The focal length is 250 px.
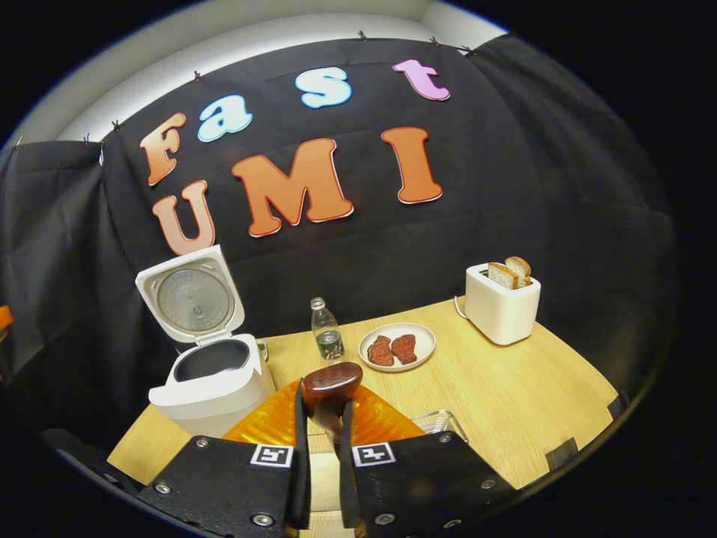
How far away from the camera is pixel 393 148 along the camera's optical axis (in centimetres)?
69.0

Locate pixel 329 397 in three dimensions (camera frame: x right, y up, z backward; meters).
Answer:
(-0.011, -0.066, -0.094)

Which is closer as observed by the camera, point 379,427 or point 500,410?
point 379,427

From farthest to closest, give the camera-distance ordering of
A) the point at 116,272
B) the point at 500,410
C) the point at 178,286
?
the point at 116,272, the point at 178,286, the point at 500,410

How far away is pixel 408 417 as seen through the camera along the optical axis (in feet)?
1.148

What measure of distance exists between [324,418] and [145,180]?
114.0cm

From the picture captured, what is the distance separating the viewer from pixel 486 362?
0.439m

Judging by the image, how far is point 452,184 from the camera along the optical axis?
29.01 inches

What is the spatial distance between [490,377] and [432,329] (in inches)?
10.42

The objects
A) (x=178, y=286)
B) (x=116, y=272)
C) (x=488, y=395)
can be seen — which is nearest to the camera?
(x=488, y=395)

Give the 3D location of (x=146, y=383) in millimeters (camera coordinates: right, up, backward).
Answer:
(-890, -572, -609)

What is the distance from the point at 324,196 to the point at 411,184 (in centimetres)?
28.7

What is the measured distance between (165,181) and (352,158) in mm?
729

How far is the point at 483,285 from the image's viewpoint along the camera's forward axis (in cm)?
51.9

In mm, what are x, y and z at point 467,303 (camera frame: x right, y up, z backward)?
(316, -109, -634)

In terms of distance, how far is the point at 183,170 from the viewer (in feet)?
2.130

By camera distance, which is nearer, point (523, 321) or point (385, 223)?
point (523, 321)

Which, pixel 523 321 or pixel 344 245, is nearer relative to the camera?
pixel 523 321

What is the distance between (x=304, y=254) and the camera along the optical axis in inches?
30.68

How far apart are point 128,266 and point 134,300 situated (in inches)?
7.26

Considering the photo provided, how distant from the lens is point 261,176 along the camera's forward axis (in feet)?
2.245

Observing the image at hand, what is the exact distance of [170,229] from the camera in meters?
0.718

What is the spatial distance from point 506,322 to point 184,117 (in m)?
1.298
